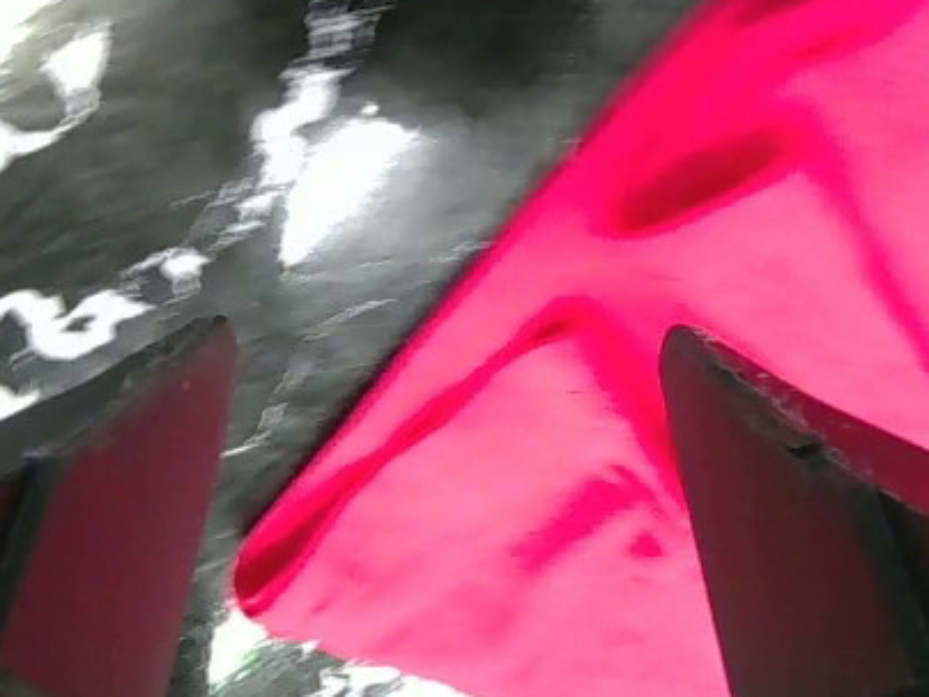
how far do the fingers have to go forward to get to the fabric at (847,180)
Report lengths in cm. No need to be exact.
I'd say 4 cm.
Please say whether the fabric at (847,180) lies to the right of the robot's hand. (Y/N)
Y
